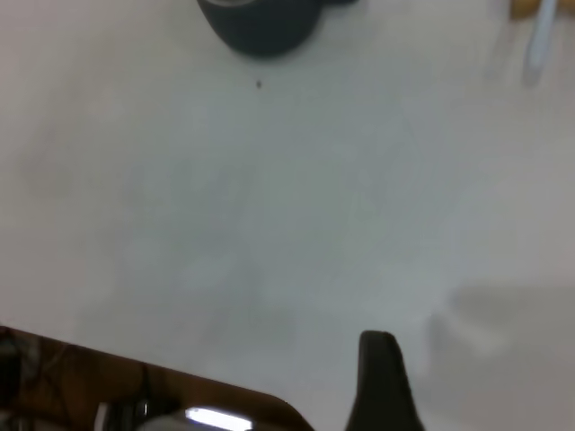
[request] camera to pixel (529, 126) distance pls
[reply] 403 mm
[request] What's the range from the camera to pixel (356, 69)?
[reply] 447 mm
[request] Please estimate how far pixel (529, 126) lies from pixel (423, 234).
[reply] 110 mm
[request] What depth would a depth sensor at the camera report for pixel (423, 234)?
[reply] 408 mm
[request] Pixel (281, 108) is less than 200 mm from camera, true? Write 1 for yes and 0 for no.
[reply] 0
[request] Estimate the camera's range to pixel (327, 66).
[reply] 454 mm
